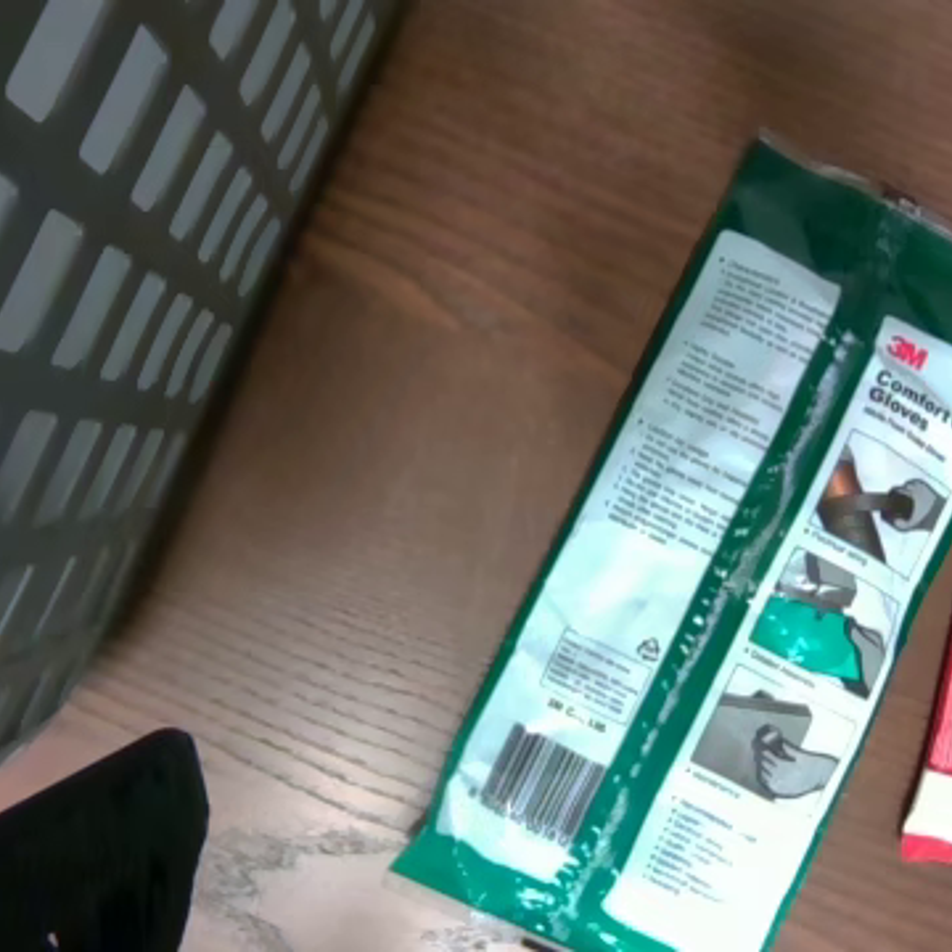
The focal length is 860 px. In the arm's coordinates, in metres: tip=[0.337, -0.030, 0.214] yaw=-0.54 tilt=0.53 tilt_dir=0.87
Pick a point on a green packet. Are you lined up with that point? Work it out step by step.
Green packet: at (657, 744)
Spot straight below the gripper: (535, 608)
Error right in the image ~ 0.044 m
Error up in the image ~ -0.047 m
Image right, in the arm's axes = (cos(yaw), sin(yaw)) = (cos(-0.54), sin(-0.54)) = (0.858, -0.514)
Image up, in the arm's axes = (-sin(yaw), cos(yaw)) = (0.514, 0.858)
Move = error right * image right + error up * image up = 0.044 * (0.858, -0.514) + (-0.047) * (0.514, 0.858) = (0.014, -0.063) m
Goal = tip + move = (0.337, -0.030) + (0.014, -0.063) = (0.351, -0.093) m
Length of the move = sqrt(0.014**2 + (-0.063)**2) = 0.065 m
Lined up (within 0.02 m)? 0.065 >= 0.02, so no
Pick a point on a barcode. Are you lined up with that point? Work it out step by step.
Barcode: at (546, 778)
Spot straight below the gripper: (535, 608)
Error right in the image ~ 0.005 m
Error up in the image ~ -0.059 m
Image right, in the arm's axes = (cos(yaw), sin(yaw)) = (cos(-0.54), sin(-0.54)) = (0.858, -0.514)
Image up, in the arm's axes = (-sin(yaw), cos(yaw)) = (0.514, 0.858)
Move = error right * image right + error up * image up = 0.005 * (0.858, -0.514) + (-0.059) * (0.514, 0.858) = (-0.026, -0.053) m
Goal = tip + move = (0.337, -0.030) + (-0.026, -0.053) = (0.311, -0.083) m
Length of the move = sqrt((-0.026)**2 + (-0.053)**2) = 0.059 m
Lined up (within 0.02 m)? 0.059 >= 0.02, so no
